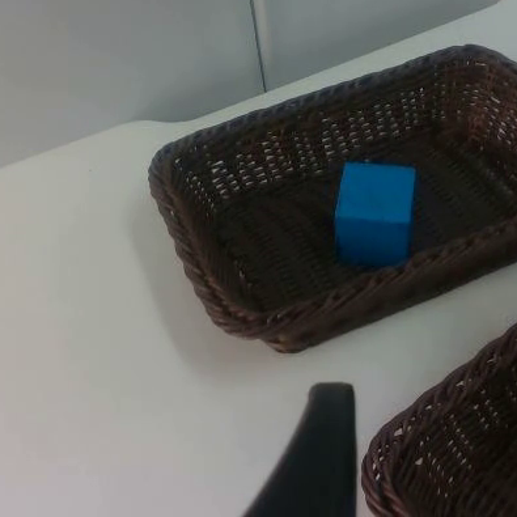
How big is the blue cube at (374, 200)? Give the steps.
Physical size ≈ 6.9 cm
Opposite edges: (369, 264), (377, 164)
Size in pixels = √((377 − 369)² + (264 − 164)²) = 100 px
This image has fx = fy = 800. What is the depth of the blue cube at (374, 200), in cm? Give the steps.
Depth = focal length × physical size ÷ size in pixels = 800 × 6.9 ÷ 100 = 55.2 cm
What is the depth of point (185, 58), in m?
0.70
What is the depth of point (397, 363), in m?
0.52
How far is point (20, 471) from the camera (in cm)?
48.3
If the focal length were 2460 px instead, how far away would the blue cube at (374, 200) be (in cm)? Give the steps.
Depth = focal length × physical size ÷ size in pixels = 2460 × 6.9 ÷ 100 = 169.7 cm
